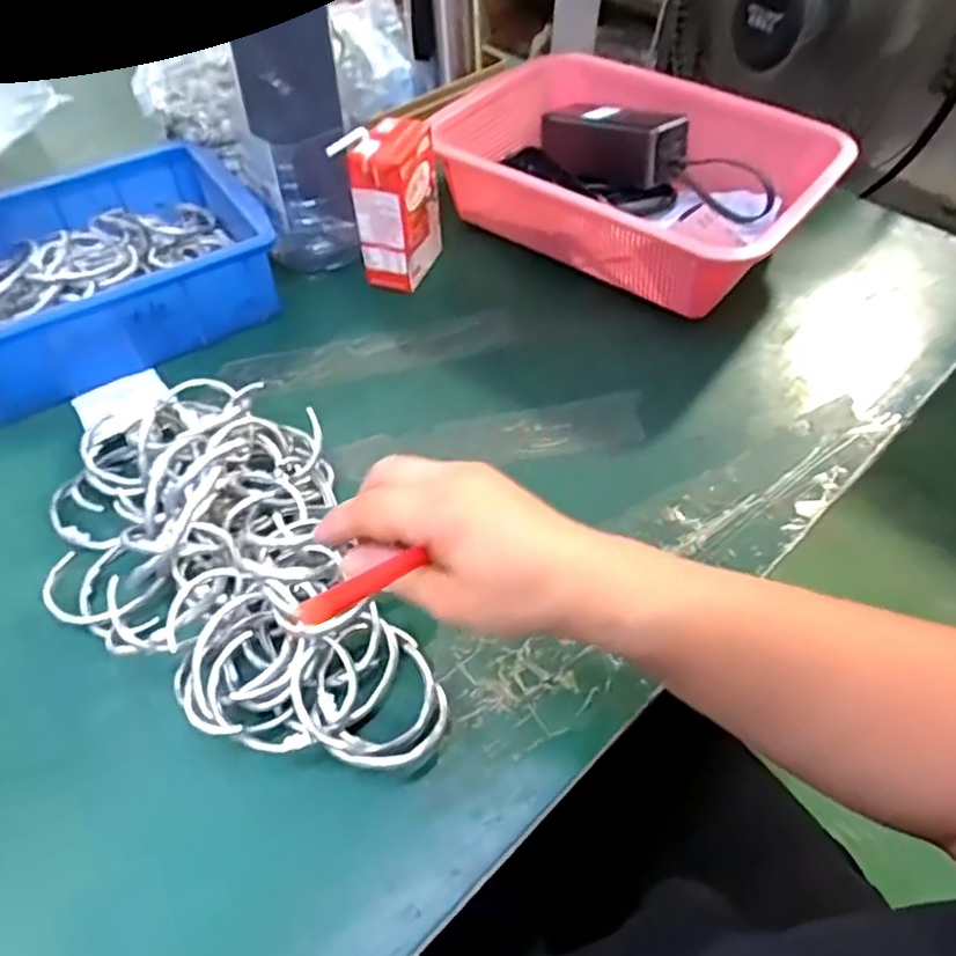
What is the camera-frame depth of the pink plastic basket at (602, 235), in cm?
56.7
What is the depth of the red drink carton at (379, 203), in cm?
53.3
